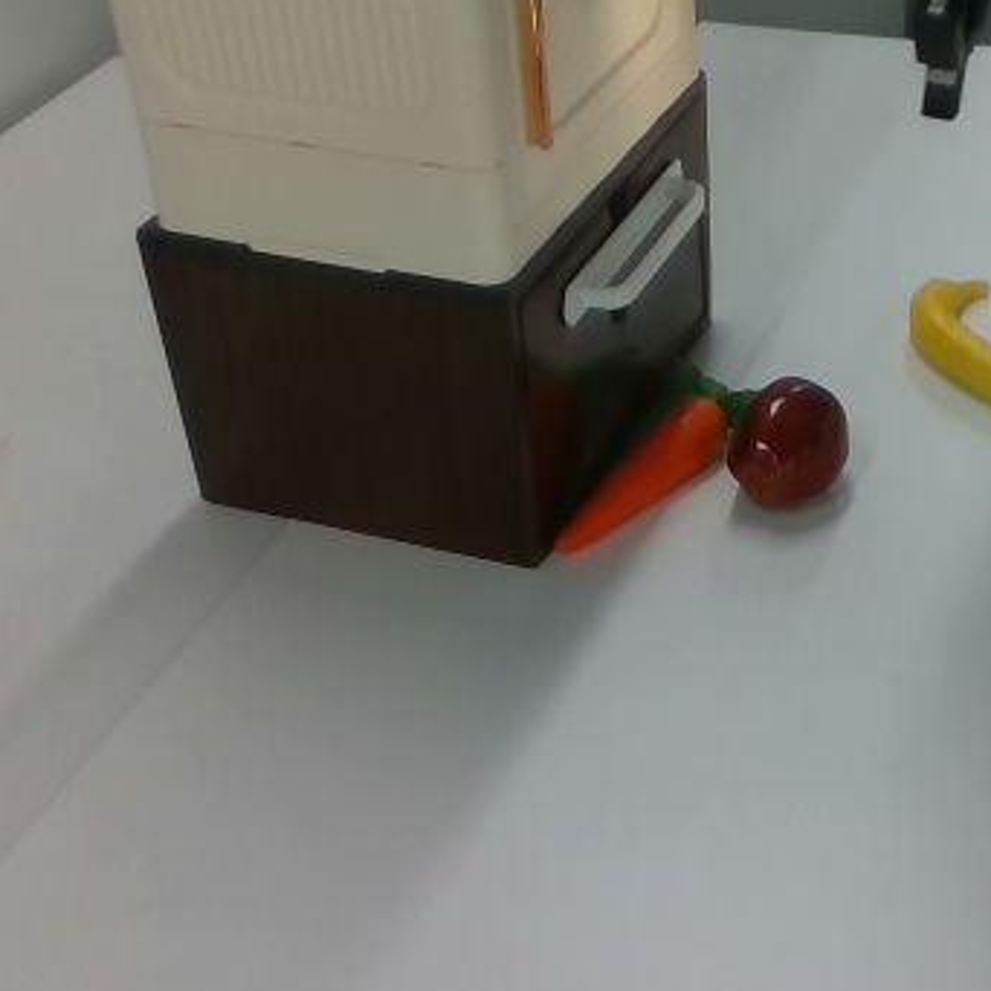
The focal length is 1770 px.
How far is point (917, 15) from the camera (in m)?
1.005
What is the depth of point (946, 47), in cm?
102.5
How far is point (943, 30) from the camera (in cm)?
100.7
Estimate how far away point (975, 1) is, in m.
1.032
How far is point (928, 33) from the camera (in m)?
1.016
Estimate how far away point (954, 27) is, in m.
1.003
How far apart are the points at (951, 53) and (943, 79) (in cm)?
4.5
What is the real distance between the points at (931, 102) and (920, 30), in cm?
7.6
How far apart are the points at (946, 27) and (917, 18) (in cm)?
1.7
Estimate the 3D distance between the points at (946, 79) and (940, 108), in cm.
2.0
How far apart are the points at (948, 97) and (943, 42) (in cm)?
6.2
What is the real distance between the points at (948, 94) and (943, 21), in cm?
8.1
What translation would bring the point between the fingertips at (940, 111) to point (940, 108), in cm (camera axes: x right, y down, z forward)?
-0.2, 0.2, -1.7
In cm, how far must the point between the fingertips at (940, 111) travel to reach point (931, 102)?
1.9
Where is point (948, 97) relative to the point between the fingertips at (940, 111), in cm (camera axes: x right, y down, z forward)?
0.2, -0.4, -2.4
